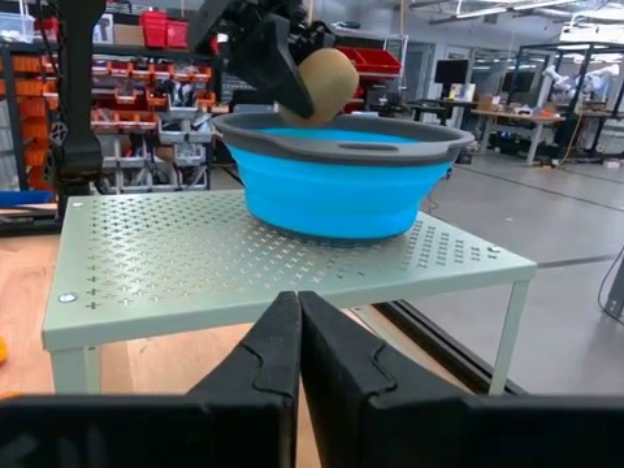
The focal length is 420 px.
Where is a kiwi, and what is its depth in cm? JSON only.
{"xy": [328, 79], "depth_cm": 34.7}
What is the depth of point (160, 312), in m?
0.218
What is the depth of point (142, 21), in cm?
209.3
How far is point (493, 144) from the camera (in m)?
6.143
